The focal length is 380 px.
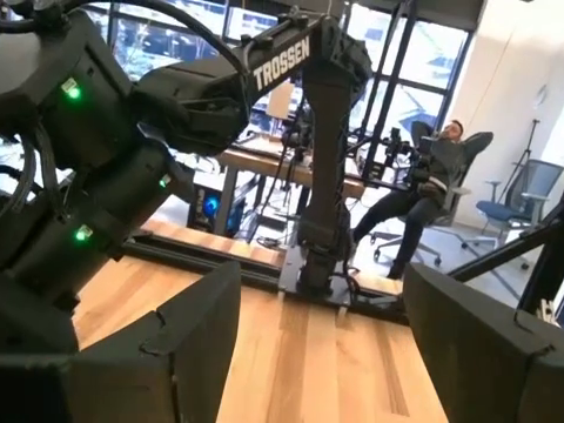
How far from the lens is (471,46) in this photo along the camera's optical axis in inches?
145.46

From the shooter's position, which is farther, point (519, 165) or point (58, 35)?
point (519, 165)

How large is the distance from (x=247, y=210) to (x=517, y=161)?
271.4 centimetres

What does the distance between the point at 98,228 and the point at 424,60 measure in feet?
14.476

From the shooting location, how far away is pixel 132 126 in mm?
249

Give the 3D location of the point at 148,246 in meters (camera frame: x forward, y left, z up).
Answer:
(0.692, 0.241, -0.063)

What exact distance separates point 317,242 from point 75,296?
413 millimetres

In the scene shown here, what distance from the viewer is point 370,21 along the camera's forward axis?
363.1 centimetres

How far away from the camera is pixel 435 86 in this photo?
4.002 metres

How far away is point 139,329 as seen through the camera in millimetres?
67

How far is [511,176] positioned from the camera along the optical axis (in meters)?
3.649

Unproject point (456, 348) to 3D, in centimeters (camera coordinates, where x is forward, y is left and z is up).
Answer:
(7.8, -3.7, -2.9)

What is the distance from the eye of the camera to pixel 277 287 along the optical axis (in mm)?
652

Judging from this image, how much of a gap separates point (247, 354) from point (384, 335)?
0.237 meters

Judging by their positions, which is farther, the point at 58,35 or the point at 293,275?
the point at 293,275

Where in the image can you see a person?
[428, 176]

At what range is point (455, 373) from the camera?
79mm

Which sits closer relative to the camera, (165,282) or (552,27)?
(165,282)
